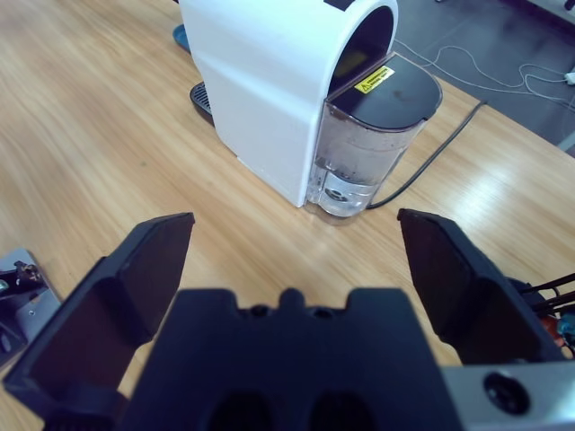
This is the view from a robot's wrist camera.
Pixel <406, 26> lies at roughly 81.0 in from the camera.
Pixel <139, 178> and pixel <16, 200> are 6.1 in apart.
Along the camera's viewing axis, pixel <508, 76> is 72.9 in out.
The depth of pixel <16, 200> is 13.2 in.
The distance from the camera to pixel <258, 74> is 9.7 in.
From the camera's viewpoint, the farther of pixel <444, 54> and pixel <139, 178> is pixel <444, 54>.
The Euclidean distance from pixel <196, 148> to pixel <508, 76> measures 94.8 in.
